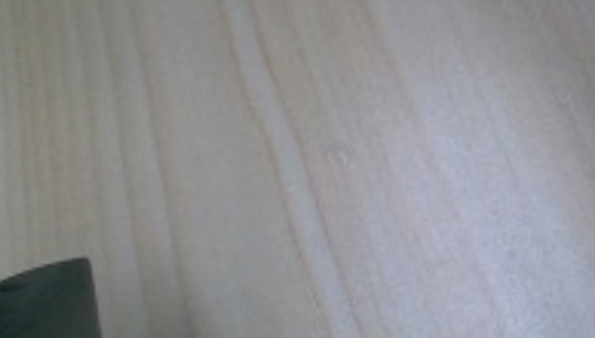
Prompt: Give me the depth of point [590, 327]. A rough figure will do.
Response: Roughly 9 cm.

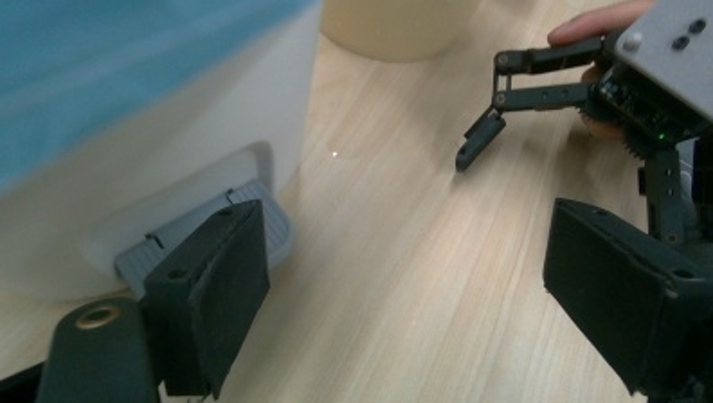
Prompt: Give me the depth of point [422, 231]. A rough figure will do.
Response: Roughly 22 cm.

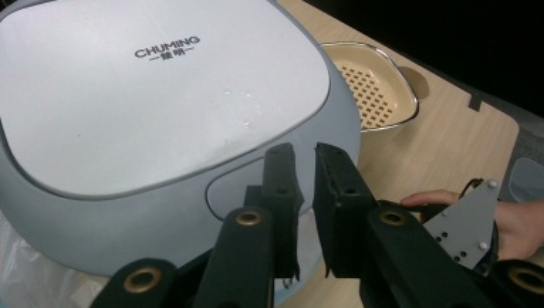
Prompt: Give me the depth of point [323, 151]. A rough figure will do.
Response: Roughly 10 cm.

